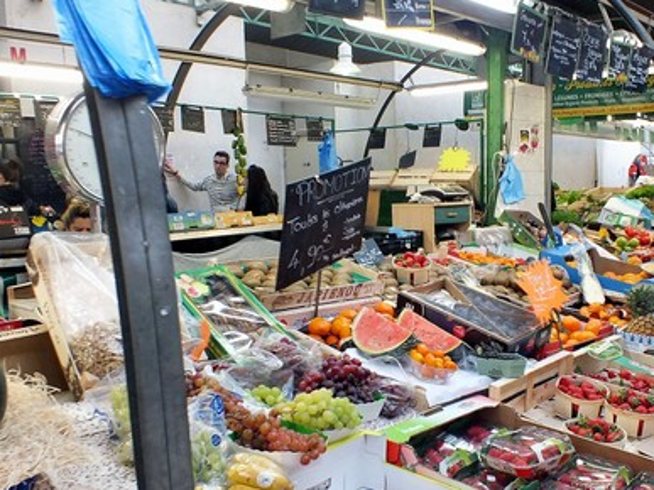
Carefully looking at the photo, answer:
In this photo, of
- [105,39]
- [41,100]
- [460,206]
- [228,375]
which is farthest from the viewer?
[41,100]

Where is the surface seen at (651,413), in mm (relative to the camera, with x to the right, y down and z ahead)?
(1381, 715, 2589)

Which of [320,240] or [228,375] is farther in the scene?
[320,240]

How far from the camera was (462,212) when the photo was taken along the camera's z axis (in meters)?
7.12

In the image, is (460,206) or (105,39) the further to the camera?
(460,206)

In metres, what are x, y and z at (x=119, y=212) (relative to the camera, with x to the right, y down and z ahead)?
(-0.40, -0.06, 1.36)

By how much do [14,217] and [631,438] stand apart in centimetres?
663

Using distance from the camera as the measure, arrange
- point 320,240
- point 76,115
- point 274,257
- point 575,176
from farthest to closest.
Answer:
point 575,176 → point 274,257 → point 320,240 → point 76,115

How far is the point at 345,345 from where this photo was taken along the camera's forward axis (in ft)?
10.3

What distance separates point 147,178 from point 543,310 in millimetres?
2903

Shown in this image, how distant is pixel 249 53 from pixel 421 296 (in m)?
13.9

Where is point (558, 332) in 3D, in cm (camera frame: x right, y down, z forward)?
(136, 51, 366)

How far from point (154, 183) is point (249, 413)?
931 millimetres

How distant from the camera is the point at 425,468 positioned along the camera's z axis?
205 centimetres

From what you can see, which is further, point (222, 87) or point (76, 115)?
point (222, 87)

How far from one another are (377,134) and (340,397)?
9.74 metres

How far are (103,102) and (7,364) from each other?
157cm

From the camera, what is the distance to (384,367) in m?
2.95

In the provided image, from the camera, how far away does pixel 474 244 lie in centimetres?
596

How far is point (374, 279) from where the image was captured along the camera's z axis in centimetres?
407

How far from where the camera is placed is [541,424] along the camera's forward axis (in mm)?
2431

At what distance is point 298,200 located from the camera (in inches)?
114

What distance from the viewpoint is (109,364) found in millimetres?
2346
